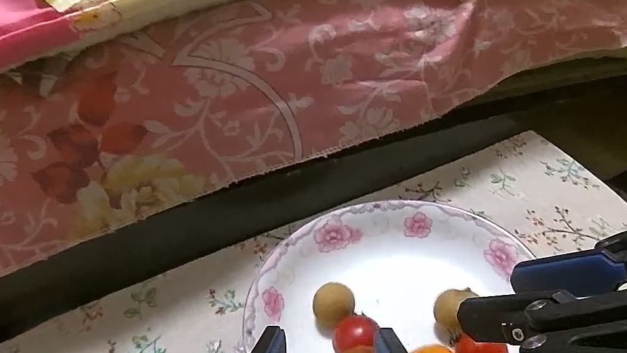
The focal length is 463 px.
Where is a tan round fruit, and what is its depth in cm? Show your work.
Pixel: (333, 301)
Edges: (315, 315), (350, 290)
Size in the image = √((350 - 315)² + (315 - 290)²) = 43 px
Physical size ≈ 2.6 cm
Depth = focal length × physical size / size in the image = 463 × 2.6 / 43 = 28.0 cm
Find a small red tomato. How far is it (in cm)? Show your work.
Pixel: (356, 332)
Edges: (332, 337), (376, 327)
Size in the image = √((376 - 332)² + (337 - 327)²) = 45 px
Physical size ≈ 2.5 cm
Depth = focal length × physical size / size in the image = 463 × 2.5 / 45 = 25.7 cm
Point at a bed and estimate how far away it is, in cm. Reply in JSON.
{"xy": [272, 93], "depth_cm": 29.9}
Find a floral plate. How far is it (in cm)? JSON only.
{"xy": [272, 303], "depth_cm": 27.3}
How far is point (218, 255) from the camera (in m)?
0.327
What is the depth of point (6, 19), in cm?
20.4
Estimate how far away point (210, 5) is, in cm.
27.2
